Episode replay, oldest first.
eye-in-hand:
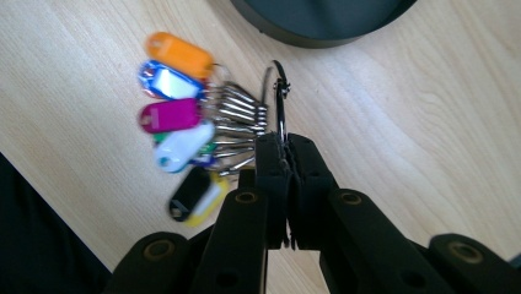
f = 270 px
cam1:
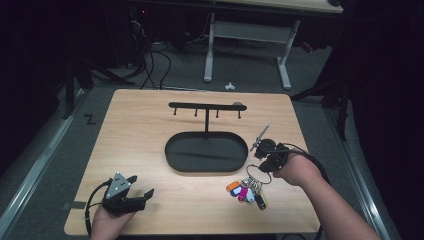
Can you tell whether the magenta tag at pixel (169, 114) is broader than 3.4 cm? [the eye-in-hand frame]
No
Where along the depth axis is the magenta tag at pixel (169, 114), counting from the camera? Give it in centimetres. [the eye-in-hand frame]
18.4 cm
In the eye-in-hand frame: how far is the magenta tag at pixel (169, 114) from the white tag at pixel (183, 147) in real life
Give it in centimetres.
2.5 cm
